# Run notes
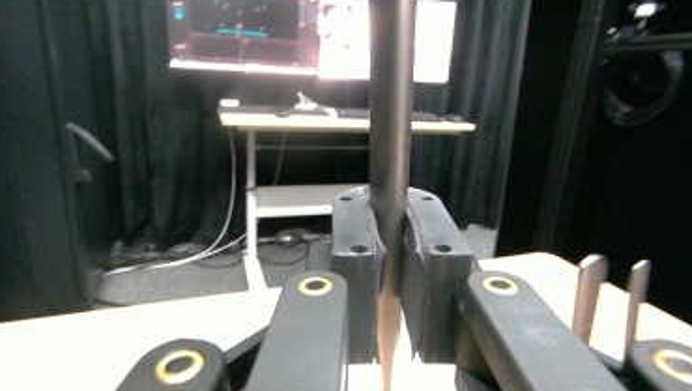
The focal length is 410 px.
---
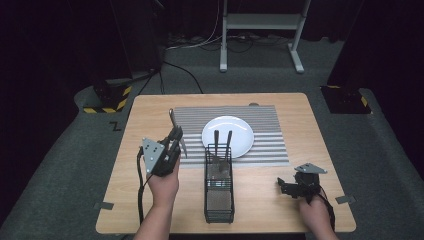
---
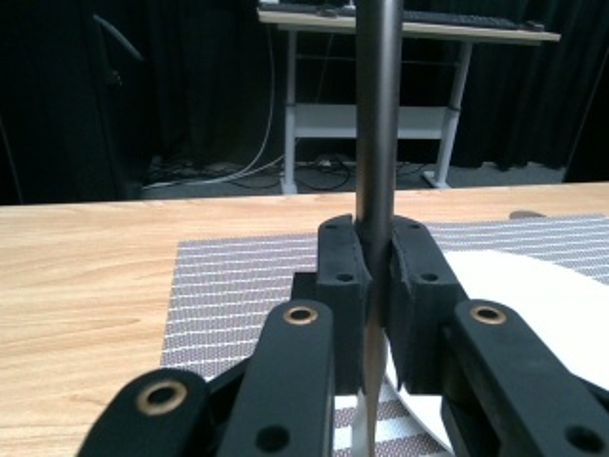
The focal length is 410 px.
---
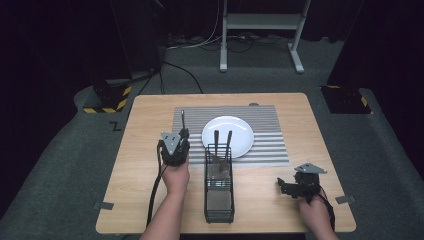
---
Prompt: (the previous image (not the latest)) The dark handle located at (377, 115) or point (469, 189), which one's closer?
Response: dark handle located at (377, 115)

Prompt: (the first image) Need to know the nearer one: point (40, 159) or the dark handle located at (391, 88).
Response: dark handle located at (391, 88)

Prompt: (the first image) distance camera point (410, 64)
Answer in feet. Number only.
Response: 0.3

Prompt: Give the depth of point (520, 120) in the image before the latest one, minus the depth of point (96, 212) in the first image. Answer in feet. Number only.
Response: 2.0

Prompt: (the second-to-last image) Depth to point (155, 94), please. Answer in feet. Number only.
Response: 6.0

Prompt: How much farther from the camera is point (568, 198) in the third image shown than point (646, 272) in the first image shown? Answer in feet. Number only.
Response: 0.9

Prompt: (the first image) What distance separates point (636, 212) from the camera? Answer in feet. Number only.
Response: 4.3

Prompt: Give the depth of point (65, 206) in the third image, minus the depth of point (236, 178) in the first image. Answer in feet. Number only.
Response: -5.2

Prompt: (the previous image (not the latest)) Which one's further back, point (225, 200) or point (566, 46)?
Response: point (566, 46)

